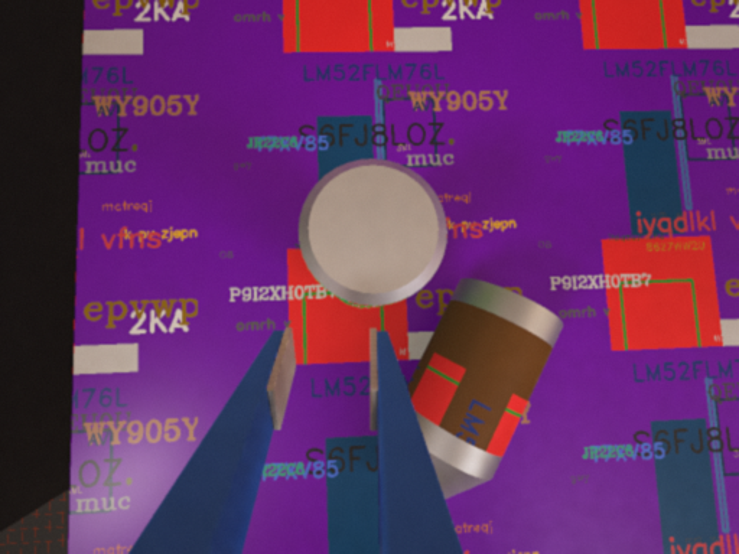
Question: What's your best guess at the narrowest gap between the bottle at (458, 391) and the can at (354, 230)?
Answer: around 0.030 metres

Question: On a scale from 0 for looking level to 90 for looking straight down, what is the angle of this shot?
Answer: around 84°

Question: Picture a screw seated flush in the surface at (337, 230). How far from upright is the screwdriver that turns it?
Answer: around 0°

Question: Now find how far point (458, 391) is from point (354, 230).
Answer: around 0.114 metres

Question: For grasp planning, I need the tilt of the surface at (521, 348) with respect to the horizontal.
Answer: around 10°

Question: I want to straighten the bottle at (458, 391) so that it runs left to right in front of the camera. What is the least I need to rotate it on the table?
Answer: around 62°

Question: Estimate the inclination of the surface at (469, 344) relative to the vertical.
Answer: around 55°

